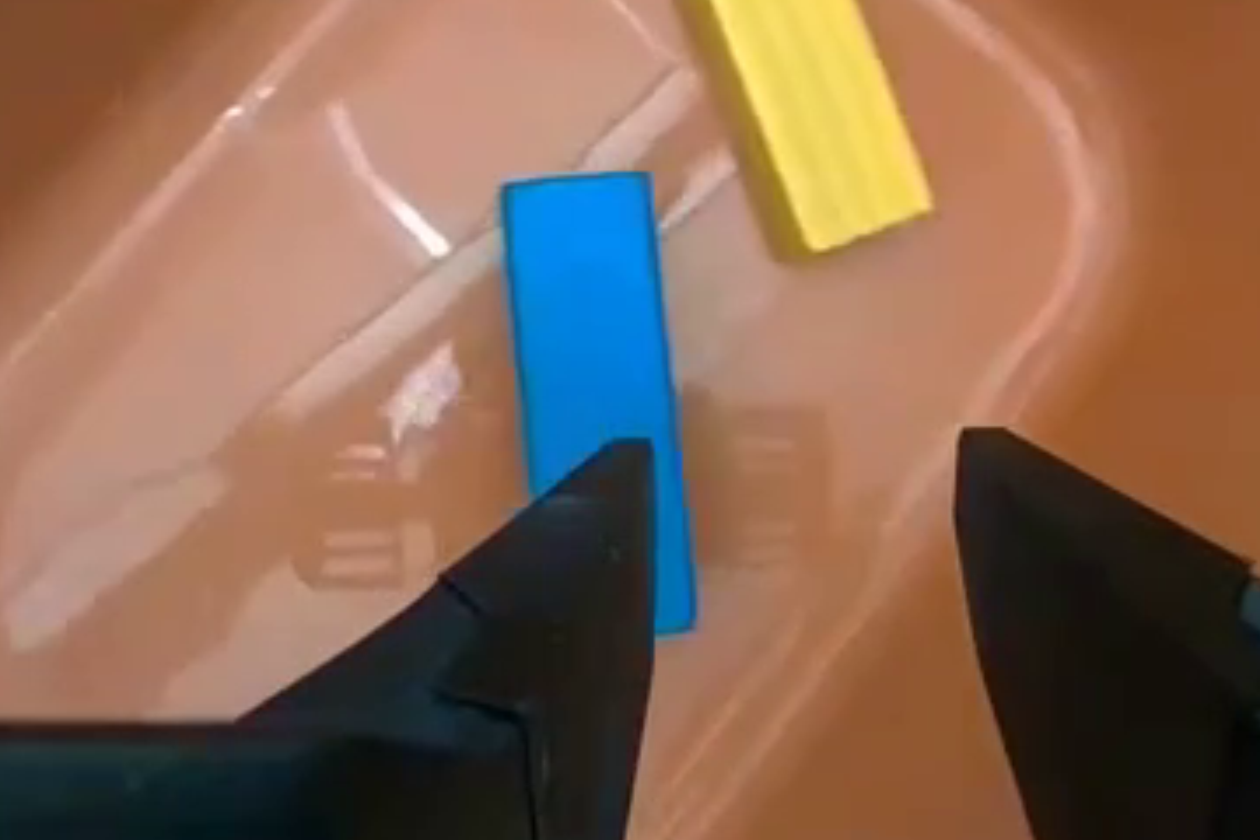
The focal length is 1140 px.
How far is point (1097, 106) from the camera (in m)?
0.21
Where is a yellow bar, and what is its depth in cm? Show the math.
Position in the image: (827, 152)
Endpoints: (713, 64), (857, 9)
Size in pixels = √((857 - 713)² + (64 - 9)²) = 154 px
Physical size ≈ 2.6 cm
Depth = focal length · physical size / size in pixels = 1140 · 2.6 / 154 = 19.2 cm
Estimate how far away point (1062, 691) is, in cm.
8.2
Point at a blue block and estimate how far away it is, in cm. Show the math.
Position in the image: (579, 215)
Endpoints: (524, 414), (673, 398)
Size in pixels = √((673 - 524)² + (414 - 398)²) = 150 px
Physical size ≈ 2.4 cm
Depth = focal length · physical size / size in pixels = 1140 · 2.4 / 150 = 18.2 cm
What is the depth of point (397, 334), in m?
0.19
